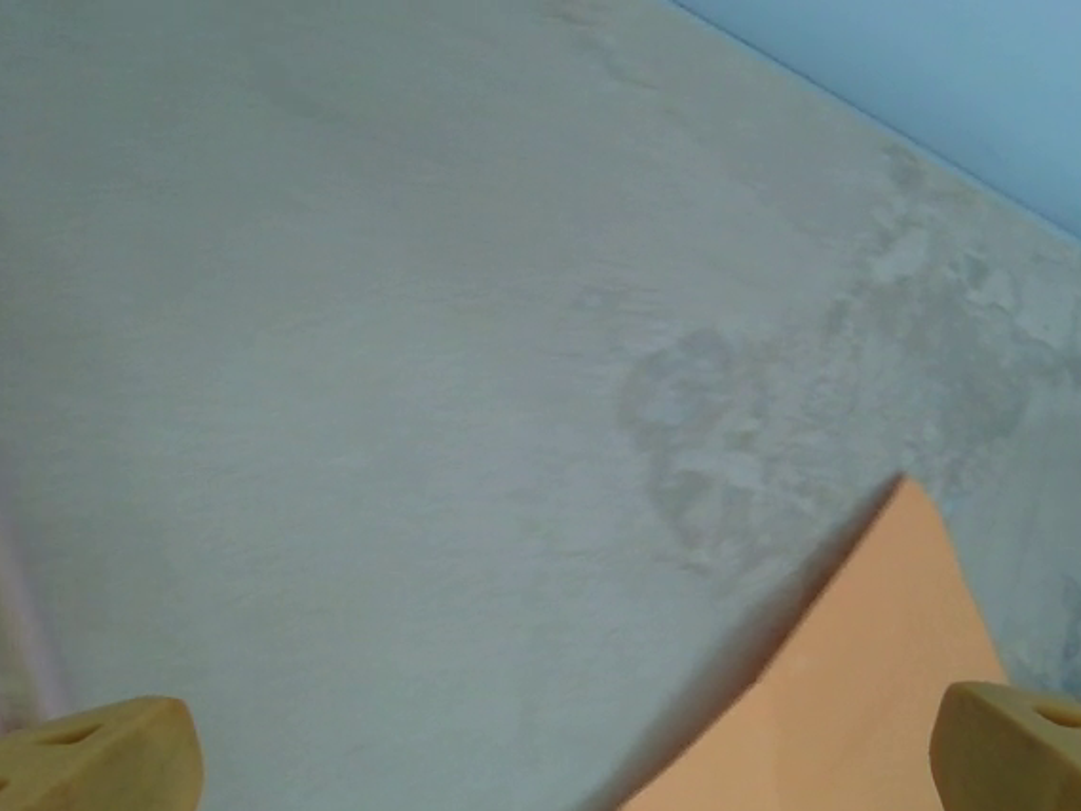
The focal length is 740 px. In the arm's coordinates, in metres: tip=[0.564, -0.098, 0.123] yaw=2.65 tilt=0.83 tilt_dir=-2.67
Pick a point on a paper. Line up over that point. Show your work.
Paper: pixel (800, 808)
Spot straight below the gripper: (334, 662)
Offset right in the picture ≈ 0.161 m
Offset up in the picture ≈ -0.053 m
Picture right, in the arm's axes = (cos(yaw), sin(yaw)) = (cos(2.65), sin(2.65)) = (-0.882, 0.472)
Picture up, in the arm's axes = (-sin(yaw), cos(yaw)) = (-0.472, -0.882)
Move = offset right × picture right + offset up × picture up = 0.161 × (-0.882, 0.472) + (-0.053) × (-0.472, -0.882) = (-0.117, 0.123) m
Target = tip + move = (0.564, -0.098) + (-0.117, 0.123) = (0.447, 0.025) m
Length of the move = √((-0.117)² + 0.123²) = 0.170 m
Lined up already (within 0.02 m)? 0.170 ≥ 0.02, so no
